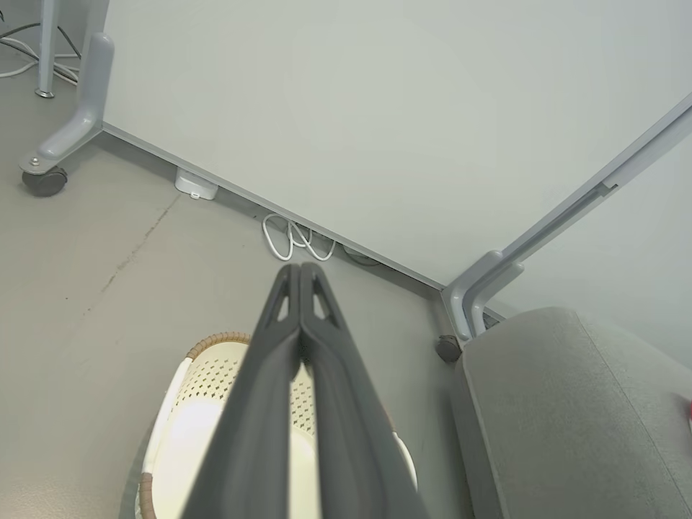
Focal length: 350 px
In terms of distance to the camera, which is greater: point (207,87) or point (644,433)?
Answer: Point (207,87).
Point (61,418) — depth in inches?
Answer: 15.6 in.
what depth is point (621,491) at
Use inches.
Answer: 17.2 in.
Between point (61,418) and point (305,432), how far is it in inches?
Answer: 12.8 in.
If I'm looking through this camera, how far away is point (70,427) in inches?
Answer: 15.5 in.
